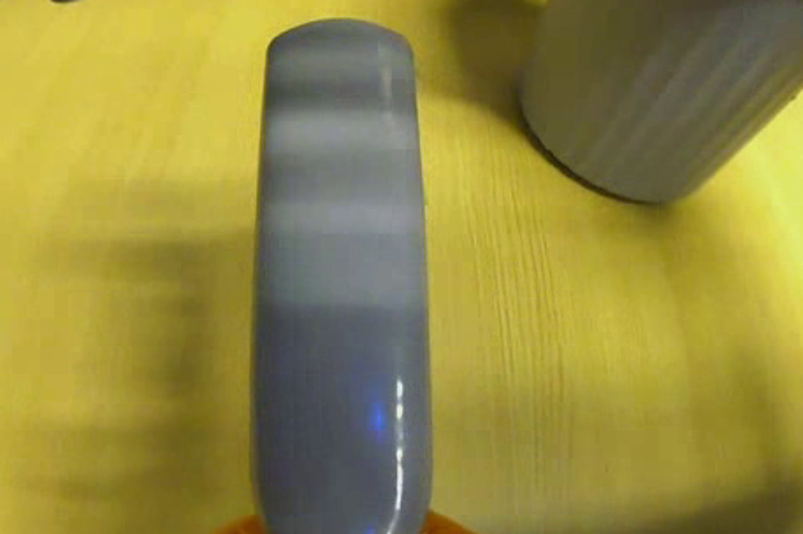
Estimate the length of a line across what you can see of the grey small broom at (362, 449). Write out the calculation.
Real size ≈ 3.6 cm
Edge pixels: (253, 449), (431, 449)
Apparent size = 431 − 253 = 178 px
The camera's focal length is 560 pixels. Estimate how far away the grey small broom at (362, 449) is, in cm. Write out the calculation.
Distance from the camera = focal length × real size ÷ apparent size = 560 × 3.6 ÷ 178 = 11.3 cm
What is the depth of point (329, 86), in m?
0.134
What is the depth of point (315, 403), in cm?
10.8
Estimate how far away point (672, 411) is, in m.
0.280
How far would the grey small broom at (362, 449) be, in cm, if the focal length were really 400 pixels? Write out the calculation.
Distance from the camera = focal length × real size ÷ apparent size = 400 × 3.6 ÷ 178 = 8.1 cm
